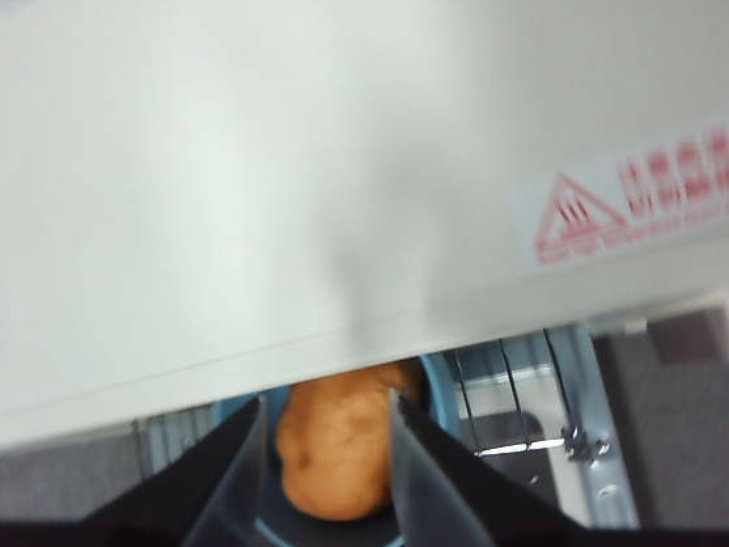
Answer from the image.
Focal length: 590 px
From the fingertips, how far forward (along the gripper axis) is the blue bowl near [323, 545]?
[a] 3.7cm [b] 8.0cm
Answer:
b
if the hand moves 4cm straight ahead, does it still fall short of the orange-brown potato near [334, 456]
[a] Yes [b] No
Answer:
a
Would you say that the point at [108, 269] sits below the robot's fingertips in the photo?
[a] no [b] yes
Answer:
a
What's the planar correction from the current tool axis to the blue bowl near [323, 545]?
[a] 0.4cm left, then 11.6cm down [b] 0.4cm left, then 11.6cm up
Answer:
a
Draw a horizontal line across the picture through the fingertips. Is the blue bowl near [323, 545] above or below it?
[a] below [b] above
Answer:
a
